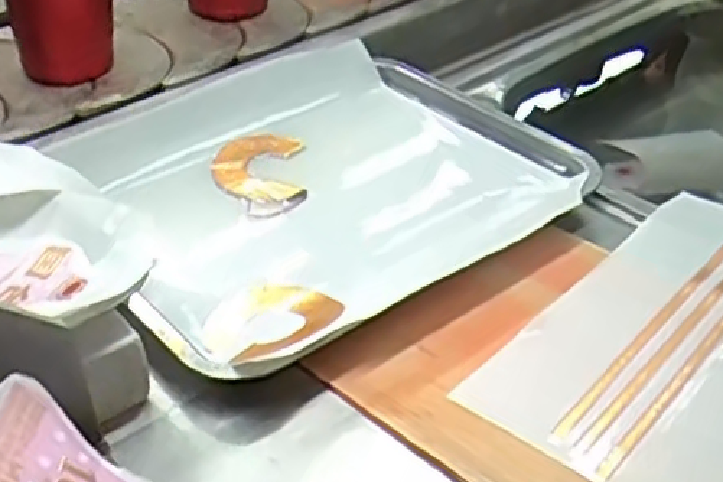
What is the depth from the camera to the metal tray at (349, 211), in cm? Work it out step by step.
Edge pixels: (144, 326), (522, 124)
True size across the view ≈ 31.3 cm
Apparent size = sqrt((522 - 144)^2 + (326 - 124)^2) = 429 px
Focal length ≈ 870 px
Distance = focal length * true size / apparent size = 870 * 31.3 / 429 = 63.5 cm
